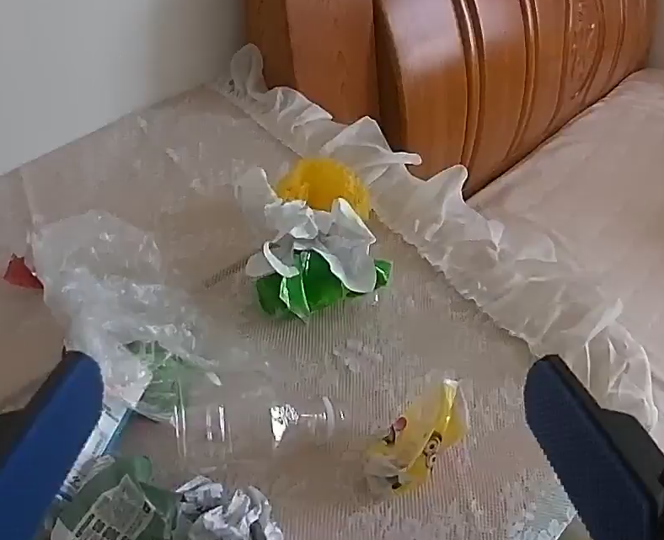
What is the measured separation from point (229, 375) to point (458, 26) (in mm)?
596

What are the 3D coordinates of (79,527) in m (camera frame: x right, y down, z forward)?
(-0.132, 0.142, 0.231)

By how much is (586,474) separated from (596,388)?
1.038 ft

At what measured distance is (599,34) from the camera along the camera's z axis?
100.3 centimetres

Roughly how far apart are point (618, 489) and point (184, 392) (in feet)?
1.04

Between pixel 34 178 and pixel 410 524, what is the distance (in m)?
0.50

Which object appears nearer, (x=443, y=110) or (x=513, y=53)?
(x=443, y=110)

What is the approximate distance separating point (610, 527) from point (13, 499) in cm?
10.0

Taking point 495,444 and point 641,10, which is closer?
point 495,444

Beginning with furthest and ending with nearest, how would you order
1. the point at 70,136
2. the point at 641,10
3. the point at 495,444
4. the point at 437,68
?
the point at 641,10, the point at 437,68, the point at 70,136, the point at 495,444

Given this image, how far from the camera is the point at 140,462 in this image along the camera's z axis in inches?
10.44

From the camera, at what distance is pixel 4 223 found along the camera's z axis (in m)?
0.45

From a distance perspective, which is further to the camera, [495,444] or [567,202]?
[567,202]

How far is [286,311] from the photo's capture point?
0.38 m

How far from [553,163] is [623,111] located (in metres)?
0.40

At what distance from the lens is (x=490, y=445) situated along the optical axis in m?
0.33

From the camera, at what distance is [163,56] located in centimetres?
56.4

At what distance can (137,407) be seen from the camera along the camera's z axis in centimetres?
31.3

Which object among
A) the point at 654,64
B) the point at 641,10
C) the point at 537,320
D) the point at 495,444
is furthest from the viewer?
the point at 654,64

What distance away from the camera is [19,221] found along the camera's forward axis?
1.497ft

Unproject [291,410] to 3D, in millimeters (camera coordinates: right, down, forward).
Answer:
(-27, 97, 348)

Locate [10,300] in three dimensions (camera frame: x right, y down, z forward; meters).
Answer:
(-0.279, 0.032, 0.392)

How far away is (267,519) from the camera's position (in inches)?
10.41
